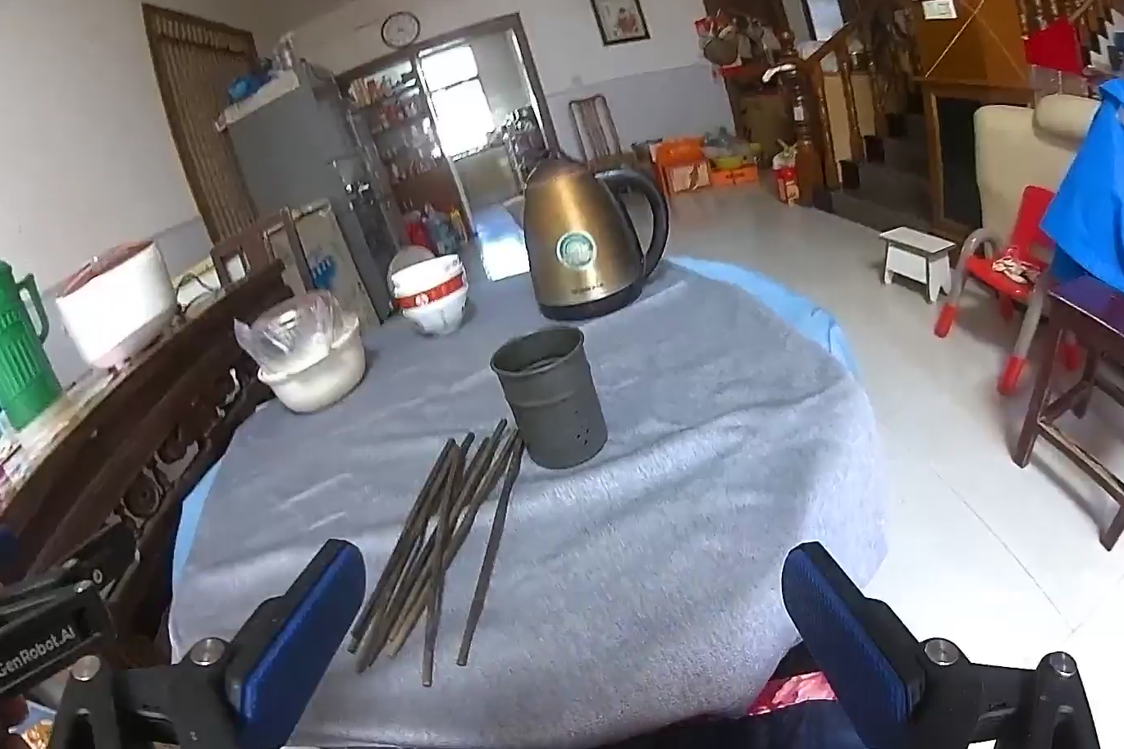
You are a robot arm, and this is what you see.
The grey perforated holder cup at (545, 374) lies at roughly 362 millimeters from the camera.
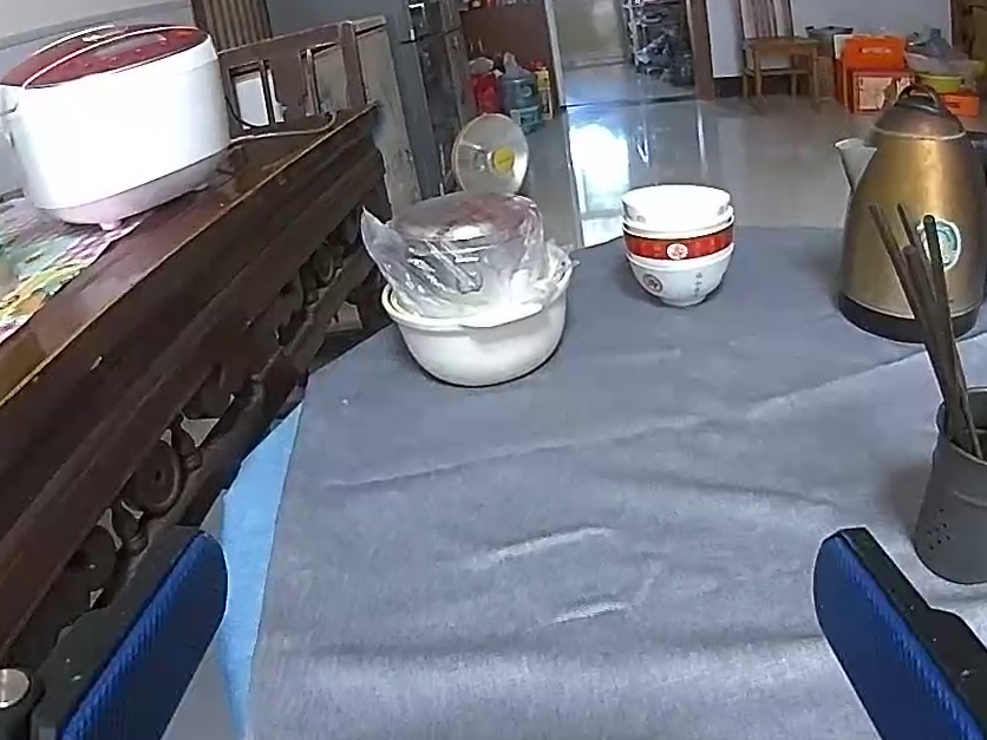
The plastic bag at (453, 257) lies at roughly 611 millimeters from the camera.
